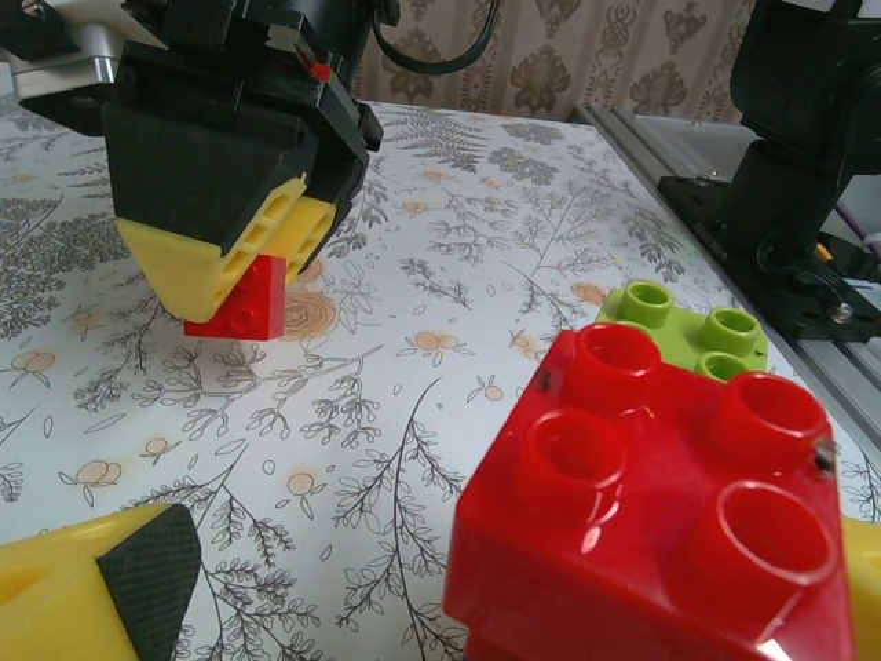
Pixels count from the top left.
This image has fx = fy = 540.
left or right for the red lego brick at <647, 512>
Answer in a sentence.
To reach the red lego brick at <647, 512>, the hand has to go right.
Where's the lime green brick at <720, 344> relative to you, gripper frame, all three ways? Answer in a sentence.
To bring the fingertips to the lime green brick at <720, 344>, the gripper must move 49 mm to the right, 27 mm up and 18 mm forward.
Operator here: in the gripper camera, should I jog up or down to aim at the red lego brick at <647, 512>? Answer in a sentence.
For the jaws to point directly at the red lego brick at <647, 512>, the camera frame direction is up.
